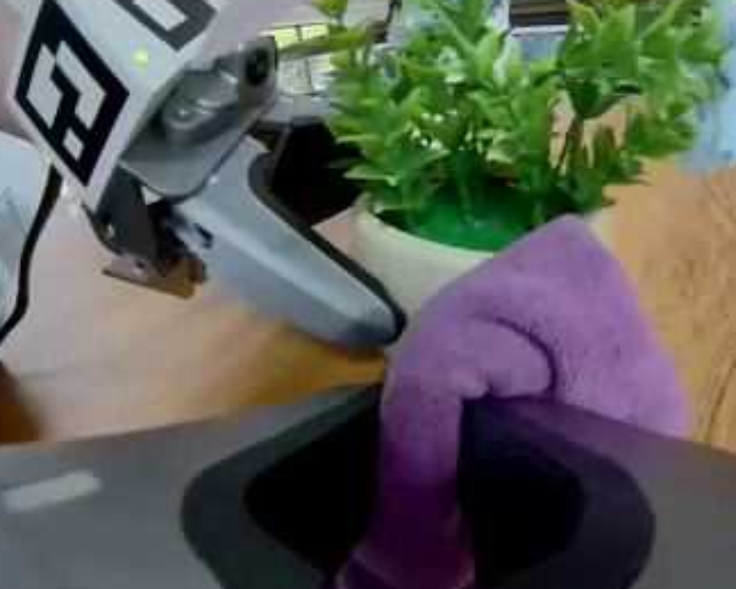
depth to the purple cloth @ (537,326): 8.8 cm.
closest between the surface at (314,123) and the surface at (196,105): The surface at (196,105).
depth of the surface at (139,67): 8.7 cm.
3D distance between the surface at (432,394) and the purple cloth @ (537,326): 3.4 cm.
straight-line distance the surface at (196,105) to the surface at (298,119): 5.8 cm.
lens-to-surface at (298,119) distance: 16.3 cm.
